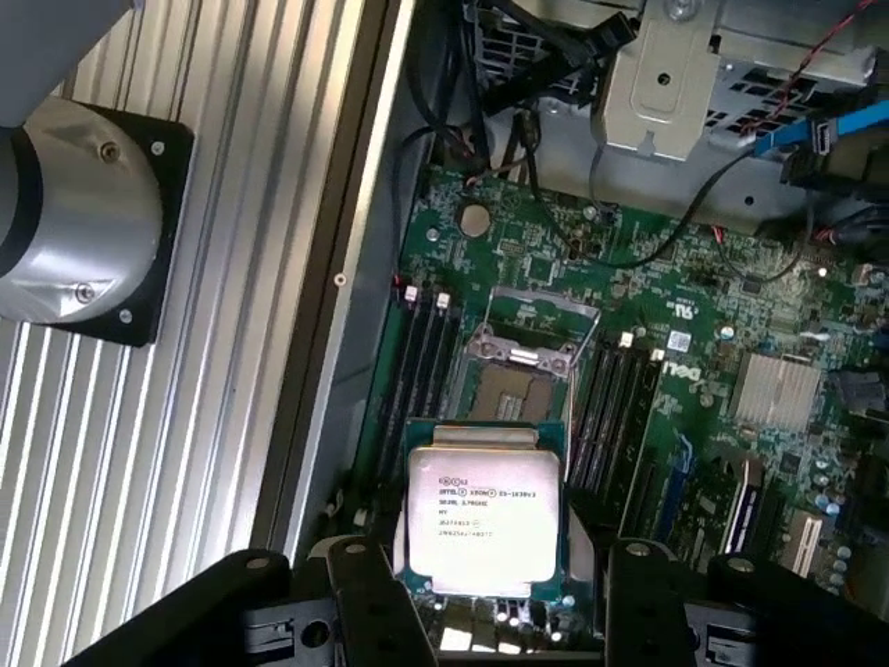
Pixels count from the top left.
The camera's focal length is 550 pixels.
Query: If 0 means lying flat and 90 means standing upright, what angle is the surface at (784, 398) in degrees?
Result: 3°
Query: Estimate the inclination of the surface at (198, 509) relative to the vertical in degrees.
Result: 90°
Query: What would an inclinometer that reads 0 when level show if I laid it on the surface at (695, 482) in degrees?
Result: 86°
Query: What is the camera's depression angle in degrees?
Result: 85°
